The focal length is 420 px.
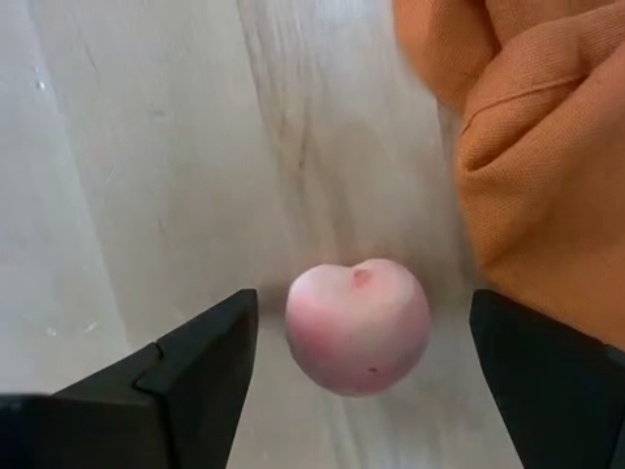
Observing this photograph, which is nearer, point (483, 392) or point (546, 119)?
point (546, 119)

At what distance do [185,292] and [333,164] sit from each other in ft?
0.17

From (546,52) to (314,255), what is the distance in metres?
0.07

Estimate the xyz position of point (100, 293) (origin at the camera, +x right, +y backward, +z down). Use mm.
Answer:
(-55, -113, 16)

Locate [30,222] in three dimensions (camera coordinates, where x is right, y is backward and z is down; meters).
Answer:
(-0.071, -0.109, -0.003)

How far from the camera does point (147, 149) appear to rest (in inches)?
4.20

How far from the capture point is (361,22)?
0.10 meters

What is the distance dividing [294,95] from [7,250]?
0.08m

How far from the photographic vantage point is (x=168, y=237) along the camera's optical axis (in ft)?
0.36

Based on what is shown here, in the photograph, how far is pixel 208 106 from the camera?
0.345ft

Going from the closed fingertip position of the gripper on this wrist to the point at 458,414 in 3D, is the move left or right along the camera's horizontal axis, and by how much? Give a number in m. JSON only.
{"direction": "right", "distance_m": 0.027}

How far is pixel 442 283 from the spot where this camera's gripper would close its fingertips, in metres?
0.02

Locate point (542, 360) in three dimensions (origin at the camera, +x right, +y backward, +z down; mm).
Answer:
(42, -75, 23)

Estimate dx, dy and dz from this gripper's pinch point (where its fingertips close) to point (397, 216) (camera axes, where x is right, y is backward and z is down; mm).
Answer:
(7, -2, -25)

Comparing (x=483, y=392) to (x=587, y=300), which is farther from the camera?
(x=483, y=392)

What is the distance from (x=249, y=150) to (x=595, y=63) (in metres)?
0.08

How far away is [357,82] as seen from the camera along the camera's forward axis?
105 millimetres

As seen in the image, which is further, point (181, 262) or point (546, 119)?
point (181, 262)

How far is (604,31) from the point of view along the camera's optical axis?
0.08 metres

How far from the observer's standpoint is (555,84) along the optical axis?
8.1cm

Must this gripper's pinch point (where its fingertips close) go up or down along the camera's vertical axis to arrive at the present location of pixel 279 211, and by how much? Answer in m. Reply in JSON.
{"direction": "up", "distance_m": 0.026}

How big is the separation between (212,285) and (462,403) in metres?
0.08

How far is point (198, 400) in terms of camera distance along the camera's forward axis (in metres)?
0.07

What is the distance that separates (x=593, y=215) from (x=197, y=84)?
0.10m

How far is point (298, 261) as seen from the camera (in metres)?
0.11
